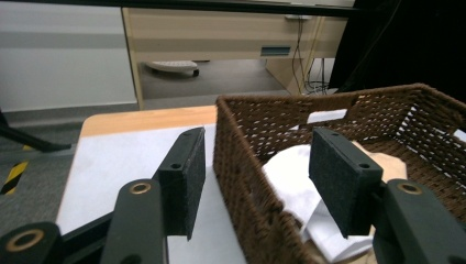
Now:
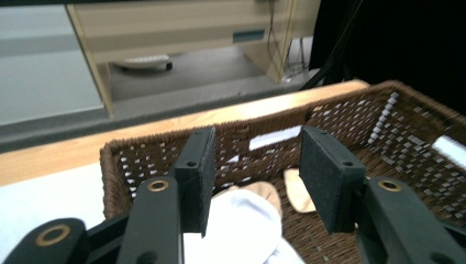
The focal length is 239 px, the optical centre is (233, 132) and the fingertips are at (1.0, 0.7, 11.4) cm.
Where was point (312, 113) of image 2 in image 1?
[357, 100]
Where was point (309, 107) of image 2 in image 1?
[356, 94]
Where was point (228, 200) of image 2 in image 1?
[295, 152]
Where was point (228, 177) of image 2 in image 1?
[287, 143]
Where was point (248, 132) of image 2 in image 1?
[311, 106]
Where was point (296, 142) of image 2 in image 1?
[341, 123]
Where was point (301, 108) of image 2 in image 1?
[350, 94]
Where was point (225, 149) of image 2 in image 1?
[291, 117]
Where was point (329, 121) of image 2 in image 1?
[368, 109]
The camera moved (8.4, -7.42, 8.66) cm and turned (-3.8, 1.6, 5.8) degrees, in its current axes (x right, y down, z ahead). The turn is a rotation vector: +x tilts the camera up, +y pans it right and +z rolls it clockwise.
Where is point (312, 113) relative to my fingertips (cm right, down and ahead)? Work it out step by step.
In image 1: (357, 100)
Lens distortion: small
Without the rotation = (357, 100) rotated by (3.8, -1.6, -5.8) degrees = (346, 72)
Parallax in y = 72 - 113 = -41 px
Pixels from centre = 72 - 132 = -60 px
Depth = (focal length * move down - pixels from centre * move ahead) / parallax = (239 * (-7.42) - (-60) * 8.66) / (-41) = (-1773.38 - (-519.6)) / (-41) = -1253.78 / (-41) = 30.6 cm
Right of the camera = (x - centre x) * depth / focal length = (312 - 233) * 30.6 / 239 = 10.1 cm
Down from the camera = (y - centre y) * depth / focal length = (113 - 132) * 30.6 / 239 = -2.4 cm
From the fingertips = (right, down, depth) - fingertips = (10.1, -2.4, 30.6) - (1.0, 0.7, 11.4) = (9.1, -3.1, 19.2) cm
Would the fingertips close on that exact spot? no
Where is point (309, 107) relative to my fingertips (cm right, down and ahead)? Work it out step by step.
In image 1: (356, 94)
Lens distortion: small
Without the rotation = (356, 94) rotated by (3.8, -1.6, -5.8) degrees = (344, 66)
Parallax in y = 66 - 107 = -41 px
Pixels from centre = 66 - 132 = -66 px
Depth = (focal length * move down - pixels from centre * move ahead) / parallax = (239 * (-7.42) - (-66) * 8.66) / (-41) = (-1773.38 - (-571.56)) / (-41) = -1201.82 / (-41) = 29.3 cm
Right of the camera = (x - centre x) * depth / focal length = (309 - 233) * 29.3 / 239 = 9.3 cm
Down from the camera = (y - centre y) * depth / focal length = (107 - 132) * 29.3 / 239 = -3.1 cm
From the fingertips = (right, down, depth) - fingertips = (9.3, -3.1, 29.3) - (1.0, 0.7, 11.4) = (8.3, -3.8, 17.9) cm
Would the fingertips close on that exact spot? no
